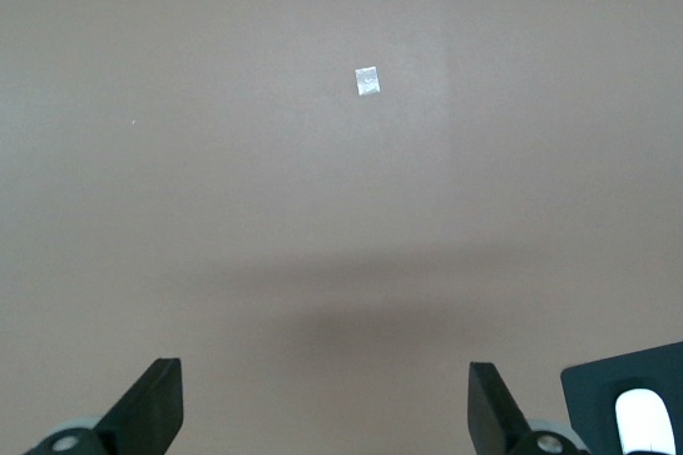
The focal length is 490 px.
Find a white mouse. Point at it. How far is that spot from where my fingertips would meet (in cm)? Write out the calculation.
Where the fingertips would meet: at (326, 372), depth ≈ 16.4 cm
White mouse: at (644, 420), depth ≈ 55.4 cm
Forward = object depth - fingertip depth = 55.4 - 16.4 = 39.0 cm
Right of the fingertips ≈ 34.1 cm
Down from the fingertips ≈ 20.5 cm
Distance = √(forward² + right² + down²) = √(39.0² + 34.1² + 20.5²) = 55.7 cm
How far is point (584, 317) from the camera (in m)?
0.566
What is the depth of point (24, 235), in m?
0.581
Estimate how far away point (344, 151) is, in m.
0.563
